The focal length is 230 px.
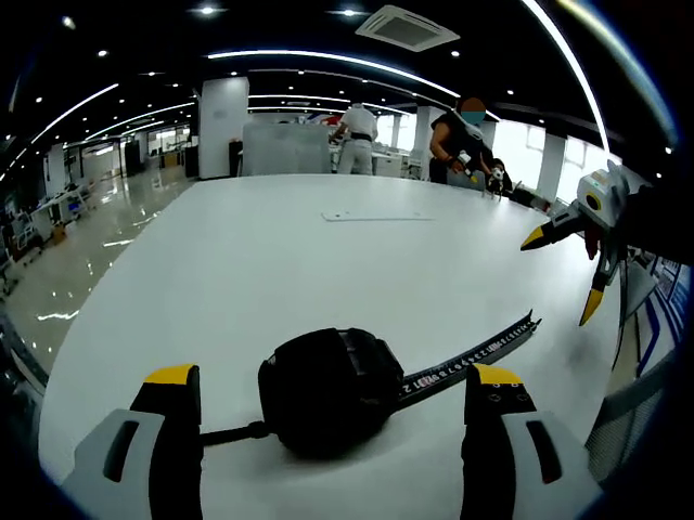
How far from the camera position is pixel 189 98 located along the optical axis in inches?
128.83

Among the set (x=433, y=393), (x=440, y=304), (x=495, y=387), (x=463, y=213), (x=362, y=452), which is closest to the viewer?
(x=495, y=387)

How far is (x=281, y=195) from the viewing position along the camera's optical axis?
66.4 cm

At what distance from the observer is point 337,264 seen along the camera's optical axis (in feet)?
1.141

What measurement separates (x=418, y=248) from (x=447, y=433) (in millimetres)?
340

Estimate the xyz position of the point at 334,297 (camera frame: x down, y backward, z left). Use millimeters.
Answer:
(41, -282, 9)

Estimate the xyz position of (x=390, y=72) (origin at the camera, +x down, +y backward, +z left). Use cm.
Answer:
(-399.4, -341.8, -102.2)

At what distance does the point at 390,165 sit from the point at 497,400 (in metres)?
3.870

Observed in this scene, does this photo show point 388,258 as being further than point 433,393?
Yes

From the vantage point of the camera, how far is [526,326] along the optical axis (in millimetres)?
225

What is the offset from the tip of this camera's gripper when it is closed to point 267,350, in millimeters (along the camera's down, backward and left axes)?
(25, -87, 75)

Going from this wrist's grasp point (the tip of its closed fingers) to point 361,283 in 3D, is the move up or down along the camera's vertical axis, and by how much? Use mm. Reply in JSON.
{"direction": "up", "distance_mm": 33}

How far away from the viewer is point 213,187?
75.6 centimetres

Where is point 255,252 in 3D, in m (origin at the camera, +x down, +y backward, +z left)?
(-0.019, -0.357, 0.141)

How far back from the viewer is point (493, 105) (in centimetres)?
341.8

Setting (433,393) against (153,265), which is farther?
(153,265)

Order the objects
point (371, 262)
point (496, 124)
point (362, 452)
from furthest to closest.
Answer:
point (496, 124) > point (371, 262) > point (362, 452)

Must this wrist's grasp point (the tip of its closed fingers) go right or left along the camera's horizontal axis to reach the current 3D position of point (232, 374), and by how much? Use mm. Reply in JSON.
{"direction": "left", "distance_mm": 101}

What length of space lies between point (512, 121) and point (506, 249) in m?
5.855

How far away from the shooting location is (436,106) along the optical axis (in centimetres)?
471.3

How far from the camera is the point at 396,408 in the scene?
0.157m

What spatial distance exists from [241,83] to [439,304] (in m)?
5.421

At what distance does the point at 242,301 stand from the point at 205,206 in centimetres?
46.4

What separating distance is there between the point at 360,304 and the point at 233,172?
502.7 centimetres

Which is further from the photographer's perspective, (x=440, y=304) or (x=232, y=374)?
(x=440, y=304)

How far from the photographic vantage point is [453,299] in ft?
0.967

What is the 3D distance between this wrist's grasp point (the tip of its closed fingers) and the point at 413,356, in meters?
0.122
